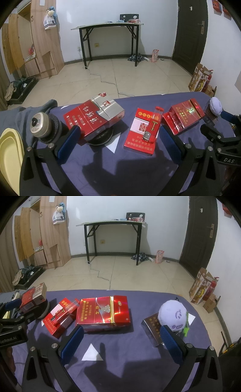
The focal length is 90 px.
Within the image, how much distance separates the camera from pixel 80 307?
0.578 feet

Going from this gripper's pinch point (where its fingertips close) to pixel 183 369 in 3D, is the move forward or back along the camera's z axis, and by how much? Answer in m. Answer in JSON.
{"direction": "back", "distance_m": 0.091}

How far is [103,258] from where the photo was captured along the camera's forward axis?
5.835ft

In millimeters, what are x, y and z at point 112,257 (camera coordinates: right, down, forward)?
(-171, -892, 1832)

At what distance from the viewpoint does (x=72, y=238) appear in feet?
5.157

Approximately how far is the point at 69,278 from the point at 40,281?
70.7 centimetres

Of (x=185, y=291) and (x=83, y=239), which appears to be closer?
(x=185, y=291)

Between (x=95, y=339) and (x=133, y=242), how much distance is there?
1.994 metres

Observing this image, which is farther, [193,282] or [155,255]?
[155,255]

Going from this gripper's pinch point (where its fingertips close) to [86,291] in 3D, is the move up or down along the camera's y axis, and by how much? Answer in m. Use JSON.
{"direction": "up", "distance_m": 0.065}

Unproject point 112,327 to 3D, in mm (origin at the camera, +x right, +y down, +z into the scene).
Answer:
(-15, 50, 166)

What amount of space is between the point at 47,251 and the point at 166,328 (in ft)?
7.228

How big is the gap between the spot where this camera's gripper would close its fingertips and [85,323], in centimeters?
6.7

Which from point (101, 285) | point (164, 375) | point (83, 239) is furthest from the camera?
point (83, 239)

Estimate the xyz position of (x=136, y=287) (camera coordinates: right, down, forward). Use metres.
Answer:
(0.197, -0.159, 1.149)

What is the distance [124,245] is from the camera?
1.756m

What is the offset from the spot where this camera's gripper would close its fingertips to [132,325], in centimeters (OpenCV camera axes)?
(2.5, 2.2, 8.6)

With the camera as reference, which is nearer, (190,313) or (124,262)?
(190,313)

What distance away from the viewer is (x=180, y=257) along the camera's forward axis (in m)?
1.783

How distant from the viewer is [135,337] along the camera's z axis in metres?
0.191

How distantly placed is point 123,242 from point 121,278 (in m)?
1.014

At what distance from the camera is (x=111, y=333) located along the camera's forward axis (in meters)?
0.198

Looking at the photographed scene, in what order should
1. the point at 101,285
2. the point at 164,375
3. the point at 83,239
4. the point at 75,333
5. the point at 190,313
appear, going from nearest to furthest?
1. the point at 75,333
2. the point at 164,375
3. the point at 190,313
4. the point at 101,285
5. the point at 83,239

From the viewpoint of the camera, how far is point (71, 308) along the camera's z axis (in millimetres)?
204

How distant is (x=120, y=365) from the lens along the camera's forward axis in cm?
14.8

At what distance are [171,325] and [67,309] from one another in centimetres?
22.1

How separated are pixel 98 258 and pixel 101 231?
1.951 feet
